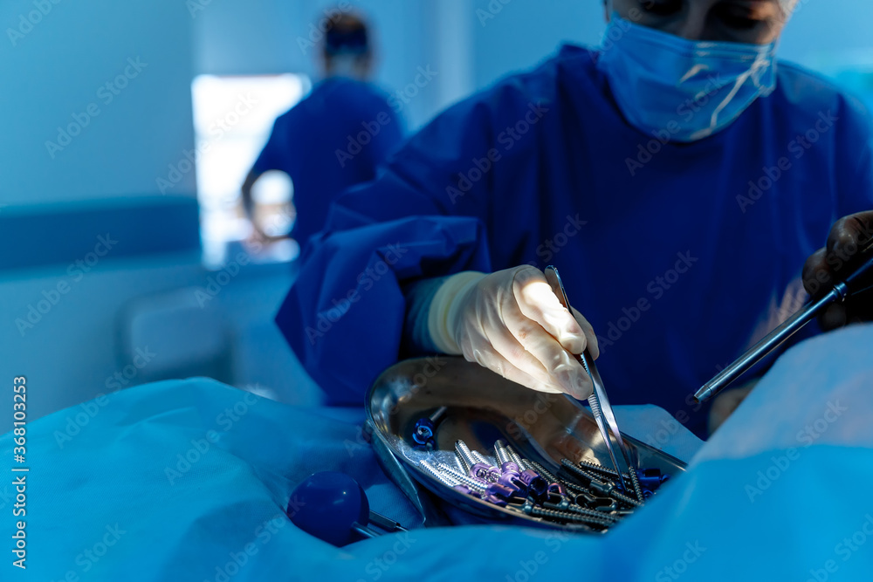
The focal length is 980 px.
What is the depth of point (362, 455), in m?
0.698
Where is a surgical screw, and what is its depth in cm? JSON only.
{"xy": [562, 516], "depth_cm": 58.3}
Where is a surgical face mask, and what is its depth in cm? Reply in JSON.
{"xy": [683, 80], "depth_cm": 87.4}
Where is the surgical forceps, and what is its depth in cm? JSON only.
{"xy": [599, 391], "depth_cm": 65.6}
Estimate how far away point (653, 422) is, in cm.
71.6
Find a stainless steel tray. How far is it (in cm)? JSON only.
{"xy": [481, 427], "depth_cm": 71.3}
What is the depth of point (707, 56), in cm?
85.9
